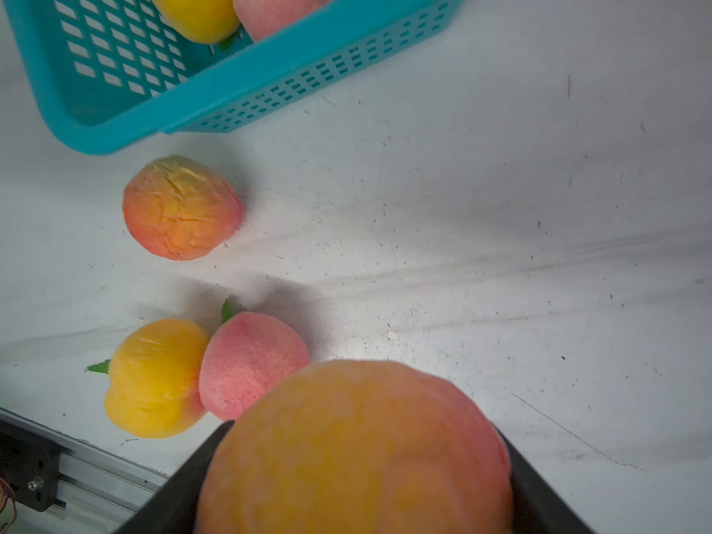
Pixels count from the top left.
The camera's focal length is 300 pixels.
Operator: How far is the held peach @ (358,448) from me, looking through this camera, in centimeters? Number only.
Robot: 5.7
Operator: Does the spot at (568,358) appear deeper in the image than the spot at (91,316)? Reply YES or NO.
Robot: NO
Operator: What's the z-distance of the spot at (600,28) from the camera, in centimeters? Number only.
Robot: 19.2
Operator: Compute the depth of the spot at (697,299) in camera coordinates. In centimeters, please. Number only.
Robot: 19.4
